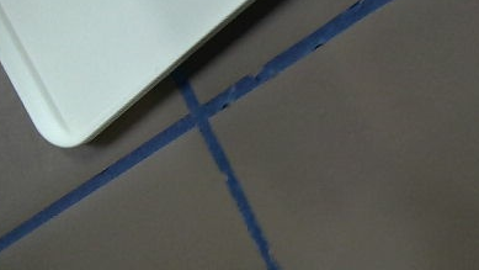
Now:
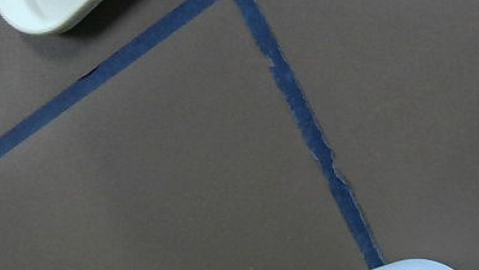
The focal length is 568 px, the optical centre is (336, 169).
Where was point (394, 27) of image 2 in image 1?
[307, 161]
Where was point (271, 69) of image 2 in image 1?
[226, 182]
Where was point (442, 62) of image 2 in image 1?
[338, 188]
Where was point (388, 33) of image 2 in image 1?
[303, 165]
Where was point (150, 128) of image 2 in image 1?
[145, 215]
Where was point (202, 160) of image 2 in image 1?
[181, 241]
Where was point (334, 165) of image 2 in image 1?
[269, 252]
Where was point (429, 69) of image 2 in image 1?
[330, 192]
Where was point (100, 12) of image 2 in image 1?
[108, 130]
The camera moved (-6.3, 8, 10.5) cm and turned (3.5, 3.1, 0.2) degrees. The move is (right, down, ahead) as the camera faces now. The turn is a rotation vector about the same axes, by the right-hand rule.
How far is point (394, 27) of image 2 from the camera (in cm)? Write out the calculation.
In image 1: (307, 161)
Lens distortion: small
Without the rotation = (307, 161) rotated by (-3.5, -3.1, -0.2) degrees = (276, 196)
Shift in y = 196 − 27 = 169 px
Pixels from centre = 196 − 169 = 27 px
Depth = (focal length × move down − pixels from centre × move ahead) / shift = (568 × 8 − 27 × 10.5) / 169 = (4544 − 283.5) / 169 = 4260.5 / 169 = 25.2 cm
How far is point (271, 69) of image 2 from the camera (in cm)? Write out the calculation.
In image 1: (226, 182)
Lens distortion: small
Without the rotation = (226, 182) rotated by (-3.5, -3.1, -0.2) degrees = (193, 218)
Shift in y = 218 − 69 = 149 px
Pixels from centre = 218 − 169 = 49 px
Depth = (focal length × move down − pixels from centre × move ahead) / shift = (568 × 8 − 49 × 10.5) / 149 = (4544 − 514.5) / 149 = 4029.5 / 149 = 27.0 cm
